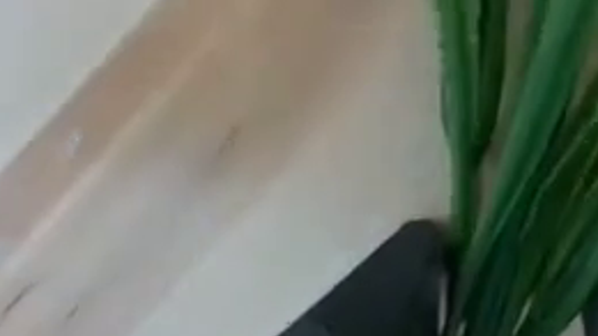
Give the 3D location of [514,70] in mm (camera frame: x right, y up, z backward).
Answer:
(28, 12, -92)

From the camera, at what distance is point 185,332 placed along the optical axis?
0.13 meters

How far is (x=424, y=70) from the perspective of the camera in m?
0.10

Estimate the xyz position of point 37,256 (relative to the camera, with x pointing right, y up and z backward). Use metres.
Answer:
(-0.039, -0.013, -0.126)

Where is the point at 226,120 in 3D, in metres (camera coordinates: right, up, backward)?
(-0.010, 0.007, -0.111)

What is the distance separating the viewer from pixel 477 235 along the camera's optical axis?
10.1 centimetres

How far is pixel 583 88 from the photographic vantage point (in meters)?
0.09

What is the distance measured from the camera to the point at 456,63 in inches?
3.67

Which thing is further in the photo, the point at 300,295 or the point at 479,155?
the point at 300,295

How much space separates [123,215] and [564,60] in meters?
0.07

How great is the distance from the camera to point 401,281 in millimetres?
82

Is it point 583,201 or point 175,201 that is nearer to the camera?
point 583,201

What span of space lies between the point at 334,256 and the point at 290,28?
3.7cm

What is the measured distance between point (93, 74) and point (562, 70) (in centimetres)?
6.5

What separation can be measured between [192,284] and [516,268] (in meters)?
0.05

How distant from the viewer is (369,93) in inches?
4.03

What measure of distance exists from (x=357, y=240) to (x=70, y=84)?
0.05 metres

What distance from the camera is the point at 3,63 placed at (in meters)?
0.11

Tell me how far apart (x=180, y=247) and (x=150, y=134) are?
1.9 centimetres

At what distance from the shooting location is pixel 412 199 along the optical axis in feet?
0.36
